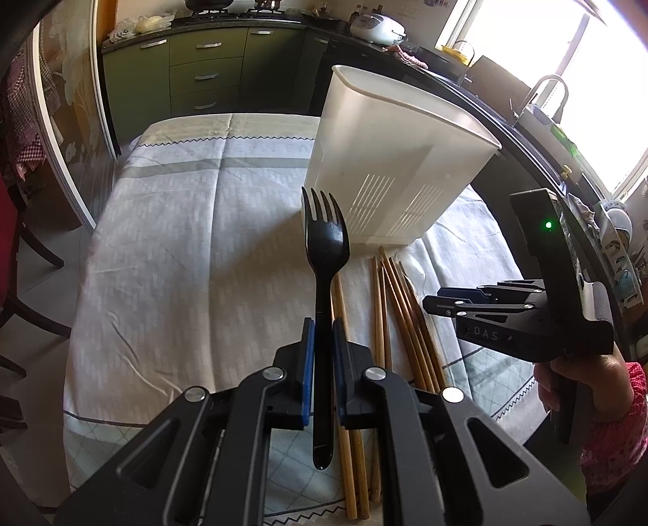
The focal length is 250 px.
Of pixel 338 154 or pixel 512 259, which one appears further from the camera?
pixel 512 259

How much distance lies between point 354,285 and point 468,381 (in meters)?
0.163

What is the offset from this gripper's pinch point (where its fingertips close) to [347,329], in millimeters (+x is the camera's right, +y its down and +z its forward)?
(22, 20, 76)

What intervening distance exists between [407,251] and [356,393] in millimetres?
225

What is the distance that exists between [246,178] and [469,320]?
267 mm

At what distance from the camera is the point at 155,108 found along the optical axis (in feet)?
3.419

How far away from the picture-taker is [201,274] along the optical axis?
0.201m

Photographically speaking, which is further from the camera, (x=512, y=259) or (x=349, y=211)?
(x=512, y=259)

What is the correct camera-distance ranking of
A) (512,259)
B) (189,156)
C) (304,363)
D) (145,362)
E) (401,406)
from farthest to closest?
(512,259) > (189,156) > (145,362) > (304,363) > (401,406)

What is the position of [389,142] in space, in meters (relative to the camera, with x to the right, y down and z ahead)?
(0.044, -0.081, 0.145)

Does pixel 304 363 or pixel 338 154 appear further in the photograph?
pixel 338 154

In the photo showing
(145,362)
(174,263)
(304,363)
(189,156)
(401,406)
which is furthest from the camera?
(189,156)

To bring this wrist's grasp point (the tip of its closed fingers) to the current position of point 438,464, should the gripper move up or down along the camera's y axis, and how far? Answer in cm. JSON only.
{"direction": "down", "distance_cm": 2.6}

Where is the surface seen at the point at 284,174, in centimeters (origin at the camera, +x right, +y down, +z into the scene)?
(-4.5, -11.2, 28.9)

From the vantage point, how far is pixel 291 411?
0.067 m

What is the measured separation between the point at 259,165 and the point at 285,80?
1.619 metres

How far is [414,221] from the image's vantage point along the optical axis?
234 mm

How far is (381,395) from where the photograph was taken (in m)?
0.071

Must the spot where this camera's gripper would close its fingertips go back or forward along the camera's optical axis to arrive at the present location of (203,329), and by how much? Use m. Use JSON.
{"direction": "forward", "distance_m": 0.048}

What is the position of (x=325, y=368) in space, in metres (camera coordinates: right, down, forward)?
(0.002, 0.047, 0.106)

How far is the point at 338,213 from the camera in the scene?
0.149 metres

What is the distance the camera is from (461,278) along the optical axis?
0.904 ft

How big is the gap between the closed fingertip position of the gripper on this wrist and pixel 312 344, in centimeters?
3.1

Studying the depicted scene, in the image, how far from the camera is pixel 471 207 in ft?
1.213

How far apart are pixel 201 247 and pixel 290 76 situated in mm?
1749

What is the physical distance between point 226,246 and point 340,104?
0.520 feet

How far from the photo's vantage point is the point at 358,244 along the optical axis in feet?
0.853
